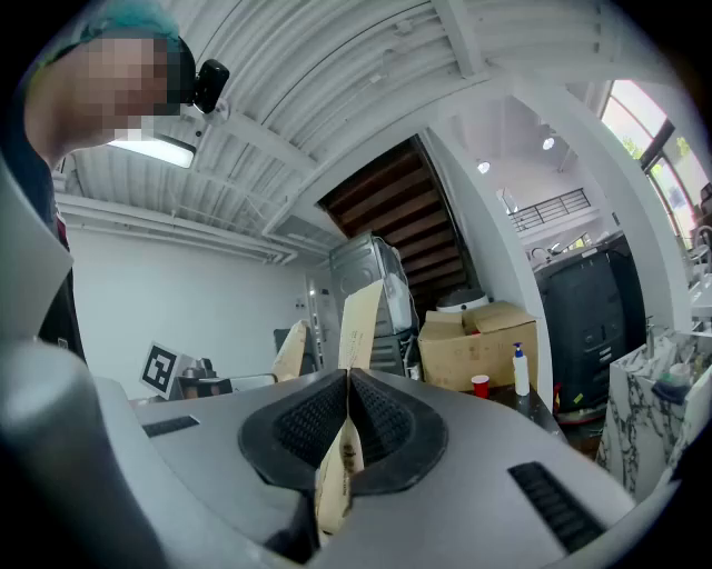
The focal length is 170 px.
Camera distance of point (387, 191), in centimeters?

around 170.3 centimeters

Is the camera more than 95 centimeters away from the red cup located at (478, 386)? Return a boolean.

false

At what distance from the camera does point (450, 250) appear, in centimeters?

around 206.8 centimeters

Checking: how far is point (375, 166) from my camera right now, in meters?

around 1.544 meters

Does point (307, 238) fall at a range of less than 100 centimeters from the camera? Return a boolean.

false

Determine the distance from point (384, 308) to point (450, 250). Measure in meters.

around 1.523 meters

